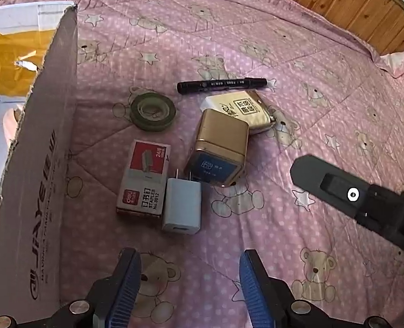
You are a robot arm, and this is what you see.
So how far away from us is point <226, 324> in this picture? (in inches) 7.7 in
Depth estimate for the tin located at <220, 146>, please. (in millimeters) 233 mm
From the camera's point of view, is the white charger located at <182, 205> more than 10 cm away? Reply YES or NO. YES
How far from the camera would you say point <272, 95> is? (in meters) 0.370 m
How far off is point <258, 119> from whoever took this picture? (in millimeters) 296 mm
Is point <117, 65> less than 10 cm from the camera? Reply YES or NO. NO
